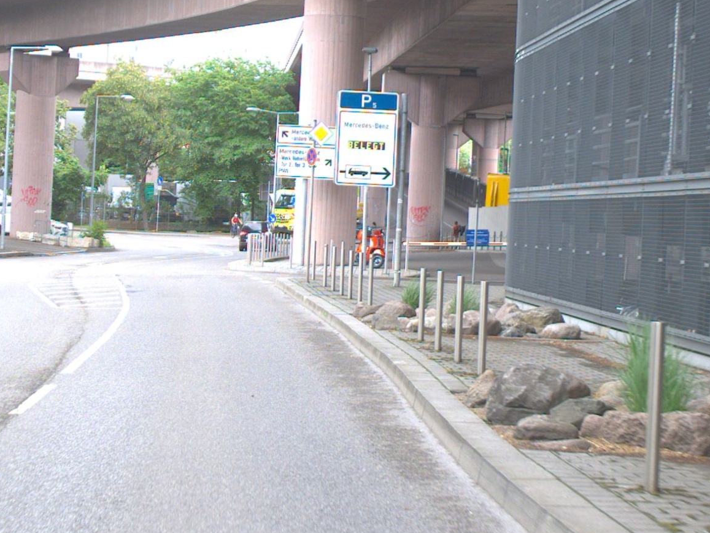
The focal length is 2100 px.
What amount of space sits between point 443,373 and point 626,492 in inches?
343

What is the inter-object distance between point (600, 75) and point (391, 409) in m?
15.0

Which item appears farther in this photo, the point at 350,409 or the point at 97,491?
the point at 350,409

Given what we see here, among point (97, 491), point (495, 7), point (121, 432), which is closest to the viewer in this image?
point (97, 491)

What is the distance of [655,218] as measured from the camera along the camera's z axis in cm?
2746

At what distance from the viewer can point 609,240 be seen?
30.9m

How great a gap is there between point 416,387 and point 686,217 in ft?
21.3

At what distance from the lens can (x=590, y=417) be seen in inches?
577

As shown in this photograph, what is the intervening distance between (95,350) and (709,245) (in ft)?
23.9

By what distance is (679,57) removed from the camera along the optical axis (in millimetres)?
26465

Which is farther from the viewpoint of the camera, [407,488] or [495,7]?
[495,7]

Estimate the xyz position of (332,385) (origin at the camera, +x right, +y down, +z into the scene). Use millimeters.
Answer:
(-220, 1161, 20585)

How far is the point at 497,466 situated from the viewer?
41.8 ft

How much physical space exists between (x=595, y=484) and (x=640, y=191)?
56.4 ft

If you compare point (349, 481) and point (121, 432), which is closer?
point (349, 481)

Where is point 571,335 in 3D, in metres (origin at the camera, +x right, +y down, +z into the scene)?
(2.91, 0.93, 28.57)

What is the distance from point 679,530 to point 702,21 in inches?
637

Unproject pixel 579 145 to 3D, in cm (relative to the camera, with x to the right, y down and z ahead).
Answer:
(360, -193, 3398)

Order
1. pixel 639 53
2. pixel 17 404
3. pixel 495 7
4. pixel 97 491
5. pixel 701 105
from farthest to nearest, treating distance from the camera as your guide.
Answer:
pixel 495 7
pixel 639 53
pixel 701 105
pixel 17 404
pixel 97 491

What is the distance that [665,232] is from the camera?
26863 millimetres

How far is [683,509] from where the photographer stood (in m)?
10.9

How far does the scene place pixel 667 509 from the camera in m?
10.8

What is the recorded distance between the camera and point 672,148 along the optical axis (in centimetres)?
2675
